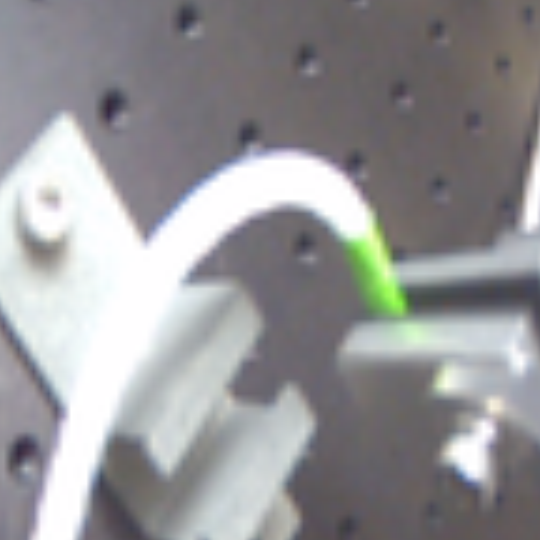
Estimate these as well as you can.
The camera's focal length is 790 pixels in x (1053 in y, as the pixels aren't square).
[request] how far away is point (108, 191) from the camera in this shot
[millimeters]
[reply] 151
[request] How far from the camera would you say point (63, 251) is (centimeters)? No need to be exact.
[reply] 14
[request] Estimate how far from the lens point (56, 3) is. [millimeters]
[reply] 149
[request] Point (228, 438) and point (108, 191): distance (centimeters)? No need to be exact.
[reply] 4
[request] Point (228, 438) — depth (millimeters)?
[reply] 159
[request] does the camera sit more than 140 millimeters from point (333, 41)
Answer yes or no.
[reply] yes
